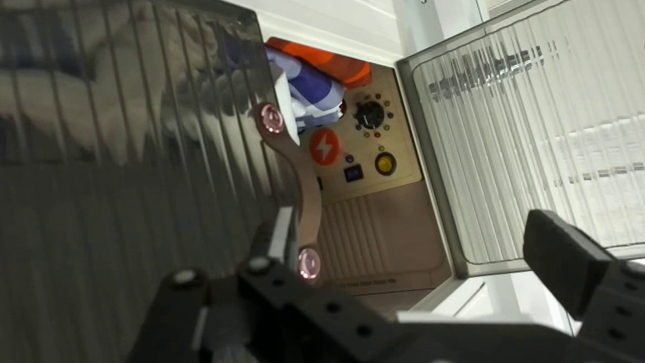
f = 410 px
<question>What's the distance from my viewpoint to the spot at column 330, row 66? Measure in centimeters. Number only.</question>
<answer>35.5</answer>
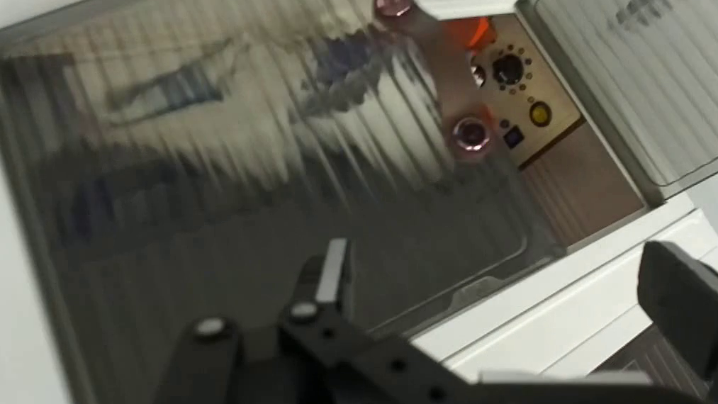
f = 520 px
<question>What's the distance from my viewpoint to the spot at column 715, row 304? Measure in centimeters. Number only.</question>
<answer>12.0</answer>
